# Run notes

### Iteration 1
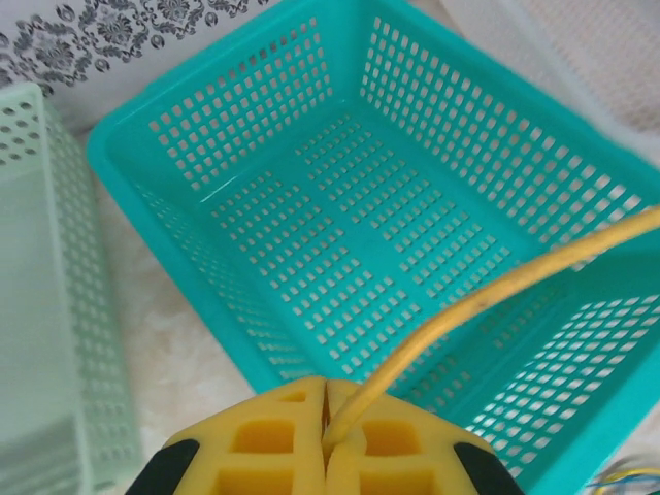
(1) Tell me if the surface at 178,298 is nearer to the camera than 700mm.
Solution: Yep

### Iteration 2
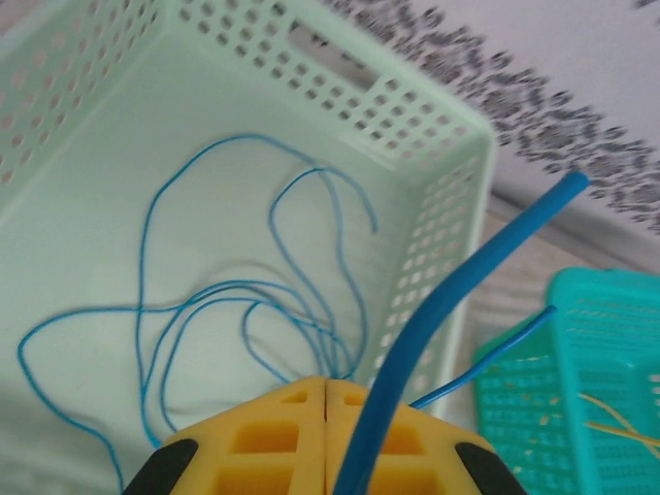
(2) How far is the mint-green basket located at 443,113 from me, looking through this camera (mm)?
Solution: 284mm
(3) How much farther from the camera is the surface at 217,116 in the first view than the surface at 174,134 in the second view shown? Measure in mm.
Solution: 57mm
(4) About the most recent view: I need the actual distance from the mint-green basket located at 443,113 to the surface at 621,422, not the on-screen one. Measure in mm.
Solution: 312mm
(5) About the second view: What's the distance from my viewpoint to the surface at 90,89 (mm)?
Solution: 247mm
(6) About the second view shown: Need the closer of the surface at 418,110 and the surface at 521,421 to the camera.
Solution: The surface at 521,421
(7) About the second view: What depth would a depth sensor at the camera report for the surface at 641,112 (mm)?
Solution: 300mm
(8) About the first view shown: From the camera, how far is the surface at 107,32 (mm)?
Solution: 379mm
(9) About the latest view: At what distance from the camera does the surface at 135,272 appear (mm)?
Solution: 239mm
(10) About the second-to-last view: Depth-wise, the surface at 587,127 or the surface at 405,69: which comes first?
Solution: The surface at 587,127
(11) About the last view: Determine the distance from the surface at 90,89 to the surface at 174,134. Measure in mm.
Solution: 55mm
